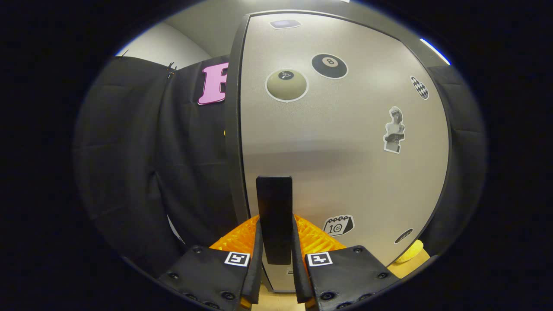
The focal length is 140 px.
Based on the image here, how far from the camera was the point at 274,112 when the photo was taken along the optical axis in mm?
134

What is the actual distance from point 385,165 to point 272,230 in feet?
0.496

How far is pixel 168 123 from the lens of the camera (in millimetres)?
642

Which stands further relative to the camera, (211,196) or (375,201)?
(211,196)

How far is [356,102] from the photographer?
12.4cm

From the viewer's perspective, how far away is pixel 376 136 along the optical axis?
0.127 metres

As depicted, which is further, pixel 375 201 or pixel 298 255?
pixel 375 201

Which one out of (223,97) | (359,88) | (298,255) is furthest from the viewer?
(223,97)

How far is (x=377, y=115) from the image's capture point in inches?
4.83

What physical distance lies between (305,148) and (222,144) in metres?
0.555

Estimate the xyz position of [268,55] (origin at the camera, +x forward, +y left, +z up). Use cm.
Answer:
(12.5, 1.2, 14.4)

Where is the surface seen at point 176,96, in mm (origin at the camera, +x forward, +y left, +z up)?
(642, 674, 472)

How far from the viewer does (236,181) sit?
0.137 metres

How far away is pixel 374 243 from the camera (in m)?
0.147

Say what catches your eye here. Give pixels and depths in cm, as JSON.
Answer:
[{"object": "grey cabinet door", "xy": [345, 151], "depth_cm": 13.3}, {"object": "black bar handle", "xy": [274, 216], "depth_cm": 11.3}]

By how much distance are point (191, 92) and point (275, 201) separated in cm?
89.0

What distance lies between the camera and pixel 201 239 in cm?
65.8

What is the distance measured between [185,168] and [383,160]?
0.810 m
